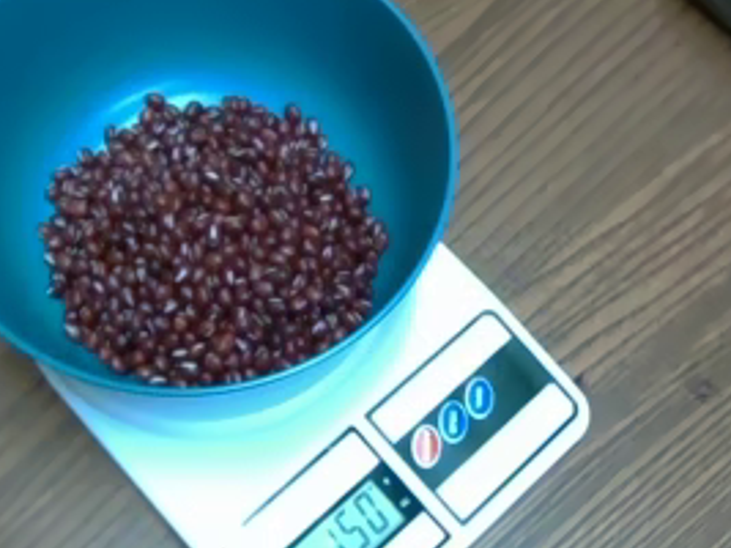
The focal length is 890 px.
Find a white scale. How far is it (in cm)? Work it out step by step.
Position in the image: (327, 478)
Endpoints: (178, 533), (472, 278)
Apparent size = √((472 − 178)² + (533 − 278)²) = 389 px
Physical size ≈ 15.0 cm
Depth = focal length × physical size / apparent size = 890 × 15.0 / 389 = 34.3 cm
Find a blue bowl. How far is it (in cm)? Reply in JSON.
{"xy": [187, 9], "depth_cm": 32.6}
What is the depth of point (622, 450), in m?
0.363
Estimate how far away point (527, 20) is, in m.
0.428
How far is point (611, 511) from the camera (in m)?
0.355
